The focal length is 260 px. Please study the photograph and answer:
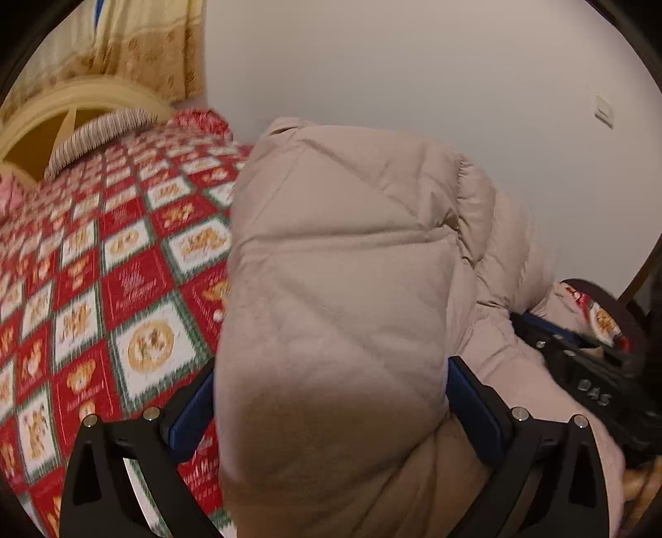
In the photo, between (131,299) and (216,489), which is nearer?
(216,489)

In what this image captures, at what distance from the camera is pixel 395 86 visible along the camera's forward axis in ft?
2.67

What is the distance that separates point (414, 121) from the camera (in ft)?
2.83

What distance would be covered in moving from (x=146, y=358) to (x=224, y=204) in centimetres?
23.3

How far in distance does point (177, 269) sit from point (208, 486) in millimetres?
208

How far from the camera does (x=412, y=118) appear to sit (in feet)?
2.82

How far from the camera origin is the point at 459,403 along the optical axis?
8.4 cm

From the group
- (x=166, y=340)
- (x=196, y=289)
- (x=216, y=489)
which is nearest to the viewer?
(x=216, y=489)

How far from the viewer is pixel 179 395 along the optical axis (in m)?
0.07

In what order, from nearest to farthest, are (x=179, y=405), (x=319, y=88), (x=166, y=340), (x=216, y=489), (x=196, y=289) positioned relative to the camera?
(x=179, y=405) → (x=216, y=489) → (x=166, y=340) → (x=196, y=289) → (x=319, y=88)

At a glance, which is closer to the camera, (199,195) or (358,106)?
(199,195)

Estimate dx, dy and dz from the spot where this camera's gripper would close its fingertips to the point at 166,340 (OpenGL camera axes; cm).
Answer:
(-13.8, -1.2, -4.7)

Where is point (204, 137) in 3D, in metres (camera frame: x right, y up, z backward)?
(-0.370, 0.427, -0.582)

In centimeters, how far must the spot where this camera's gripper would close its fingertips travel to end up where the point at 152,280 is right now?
21.1

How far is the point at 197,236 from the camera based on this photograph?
270 mm

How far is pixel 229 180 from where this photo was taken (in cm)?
36.9

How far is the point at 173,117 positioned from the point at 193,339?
1.47m

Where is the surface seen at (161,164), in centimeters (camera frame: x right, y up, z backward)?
(-36.7, 25.8, -41.3)

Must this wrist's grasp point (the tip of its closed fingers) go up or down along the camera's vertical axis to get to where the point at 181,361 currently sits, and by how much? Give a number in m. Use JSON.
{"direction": "down", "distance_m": 0.025}

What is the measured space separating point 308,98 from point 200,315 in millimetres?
1423

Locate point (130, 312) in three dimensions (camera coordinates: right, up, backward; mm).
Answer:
(-196, -27, -189)

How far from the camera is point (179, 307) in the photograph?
0.20 m

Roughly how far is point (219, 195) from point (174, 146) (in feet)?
1.26

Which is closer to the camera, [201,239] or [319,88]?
[201,239]

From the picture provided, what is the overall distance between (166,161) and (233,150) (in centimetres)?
15.6

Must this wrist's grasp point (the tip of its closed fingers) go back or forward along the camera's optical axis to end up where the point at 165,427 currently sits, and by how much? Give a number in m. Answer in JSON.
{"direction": "back", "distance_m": 0.075}

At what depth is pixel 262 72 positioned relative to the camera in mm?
1193
